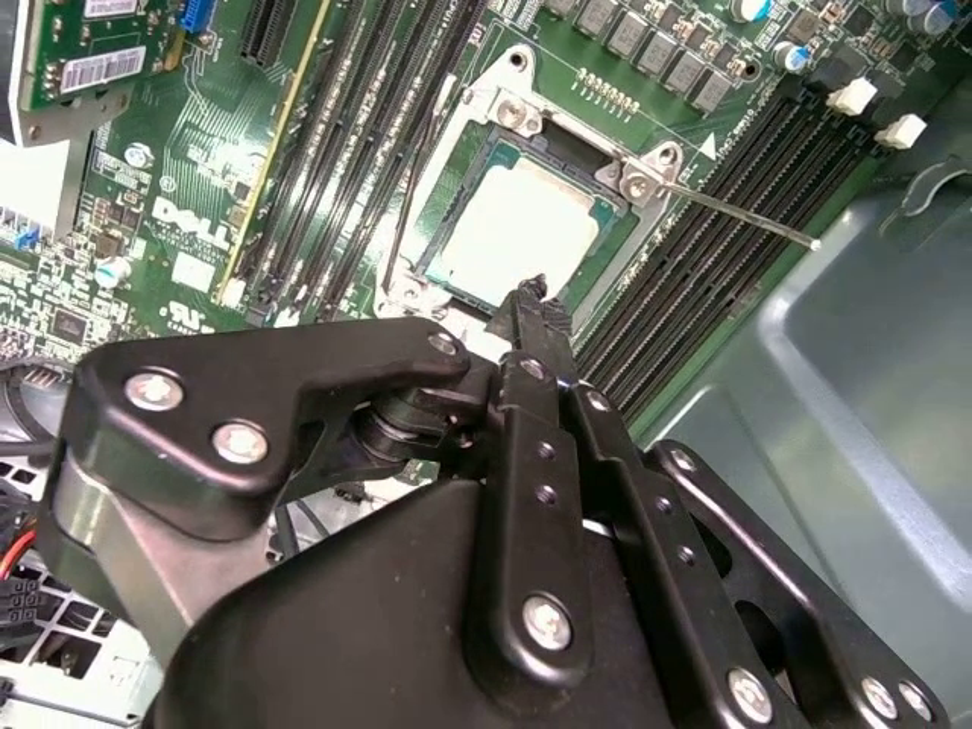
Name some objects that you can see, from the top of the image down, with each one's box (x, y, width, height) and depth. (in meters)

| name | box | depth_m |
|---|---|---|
| green computer motherboard | [0, 0, 972, 430] | 0.168 |
| black RAM slot | [240, 0, 56, 67] | 0.164 |
| black RAM slot | [301, 0, 149, 290] | 0.181 |
| black RAM slot | [278, 0, 132, 295] | 0.174 |
| black RAM slot | [260, 0, 114, 299] | 0.204 |
| green expansion card | [21, 0, 158, 109] | 0.123 |
| black RAM slot | [234, 49, 99, 232] | 0.199 |
| white plastic connector | [826, 77, 52, 40] | 0.164 |
| black RAM slot | [580, 87, 287, 334] | 0.189 |
| white plastic connector | [875, 114, 51, 36] | 0.170 |
| blue connector | [14, 228, 25, 23] | 0.199 |
| white plastic connector | [220, 278, 26, 30] | 0.197 |

